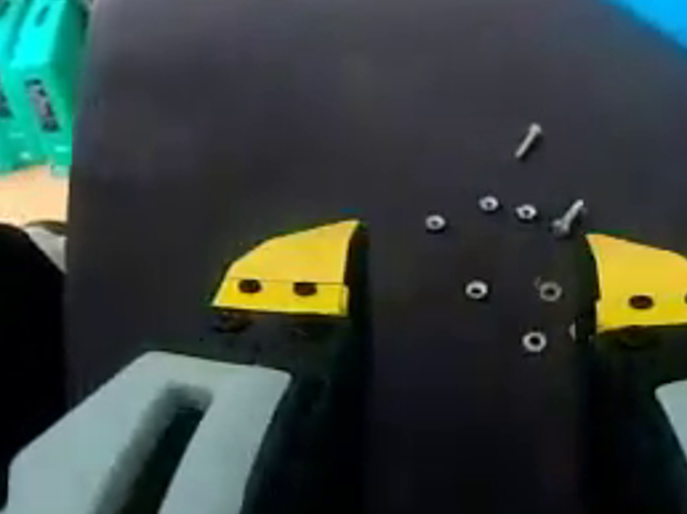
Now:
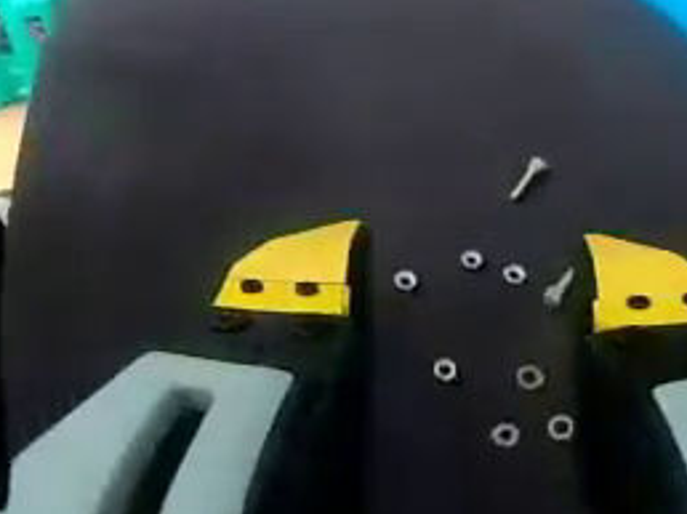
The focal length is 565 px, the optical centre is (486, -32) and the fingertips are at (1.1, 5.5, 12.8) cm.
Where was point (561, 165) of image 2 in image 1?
[551, 141]
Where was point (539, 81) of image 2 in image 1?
[526, 73]
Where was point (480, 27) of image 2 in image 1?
[472, 35]
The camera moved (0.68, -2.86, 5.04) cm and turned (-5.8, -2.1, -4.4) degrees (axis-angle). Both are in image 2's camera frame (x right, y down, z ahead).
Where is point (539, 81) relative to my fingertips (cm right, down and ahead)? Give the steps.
In image 1: (526, 73)
Lens distortion: small
Without the rotation = (526, 73) rotated by (5.8, 2.1, 4.4) degrees = (540, 19)
Disparity in y = 19 - 81 = -62 px
Pixels from centre = 19 - (-32) = 51 px
Depth = (focal length * move down - pixels from centre * move ahead) / disparity = (565 * (-2.86) - 51 * 5.04) / (-62) = (-1615.9 - 257.04) / (-62) = -1872.94 / (-62) = 30.2 cm
Right of the camera = (x - centre x) * depth / focal length = (539 - 486) * 30.2 / 565 = 2.8 cm
Down from the camera = (y - centre y) * depth / focal length = (81 - (-32)) * 30.2 / 565 = 6.0 cm
Offset = (right, down, depth) - fingertips = (2.8, 6.0, 30.2) - (1.1, 5.5, 12.8) = (1.7, 0.5, 17.4) cm
Would the fingertips close on that exact spot? no
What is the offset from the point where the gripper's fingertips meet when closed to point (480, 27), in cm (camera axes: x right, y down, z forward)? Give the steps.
In image 1: (472, 35)
Lens distortion: small
Without the rotation = (472, 35) rotated by (5.8, 2.1, 4.4) degrees = (490, -23)
Disparity in y = -23 - 27 = -50 px
Pixels from centre = -23 - (-32) = 9 px
Depth = (focal length * move down - pixels from centre * move ahead) / disparity = (565 * (-2.86) - 9 * 5.04) / (-50) = (-1615.9 - 45.36) / (-50) = -1661.26 / (-50) = 33.2 cm
Right of the camera = (x - centre x) * depth / focal length = (480 - 486) * 33.2 / 565 = -0.4 cm
Down from the camera = (y - centre y) * depth / focal length = (27 - (-32)) * 33.2 / 565 = 3.5 cm
Offset = (right, down, depth) - fingertips = (-0.4, 3.5, 33.2) - (1.1, 5.5, 12.8) = (-1.5, -2.0, 20.4) cm
Would the fingertips close on that exact spot? no
